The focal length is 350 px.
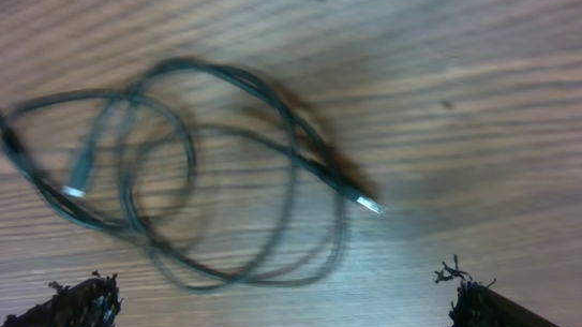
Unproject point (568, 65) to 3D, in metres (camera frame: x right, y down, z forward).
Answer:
(0.132, -0.046, 0.166)

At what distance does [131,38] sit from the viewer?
183mm

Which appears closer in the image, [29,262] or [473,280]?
[473,280]

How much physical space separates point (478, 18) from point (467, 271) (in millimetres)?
139

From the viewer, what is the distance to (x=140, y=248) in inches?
8.81

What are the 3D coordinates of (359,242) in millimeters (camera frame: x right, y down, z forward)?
(41, 47, 206)

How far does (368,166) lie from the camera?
191 millimetres

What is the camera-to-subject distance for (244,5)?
6.80 inches

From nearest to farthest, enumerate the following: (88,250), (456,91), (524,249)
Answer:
(456,91), (524,249), (88,250)

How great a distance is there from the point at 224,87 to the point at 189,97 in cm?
2.1

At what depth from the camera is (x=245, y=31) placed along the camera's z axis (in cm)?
17.6

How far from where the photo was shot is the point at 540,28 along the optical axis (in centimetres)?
16.2

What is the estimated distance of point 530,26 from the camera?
162 millimetres

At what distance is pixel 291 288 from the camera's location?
221mm

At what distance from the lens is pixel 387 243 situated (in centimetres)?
20.4

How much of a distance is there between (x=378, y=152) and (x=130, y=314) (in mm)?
205

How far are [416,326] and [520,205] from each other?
9.8 centimetres

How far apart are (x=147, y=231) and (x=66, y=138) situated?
0.073 metres

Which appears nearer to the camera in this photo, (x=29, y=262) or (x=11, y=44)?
(x=11, y=44)

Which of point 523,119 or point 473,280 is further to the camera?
point 473,280

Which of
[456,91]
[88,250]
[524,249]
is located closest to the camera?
[456,91]

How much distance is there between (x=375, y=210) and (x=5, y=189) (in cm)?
23.4

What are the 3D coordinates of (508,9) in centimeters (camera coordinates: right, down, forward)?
(10.0, -7.1, 16.1)
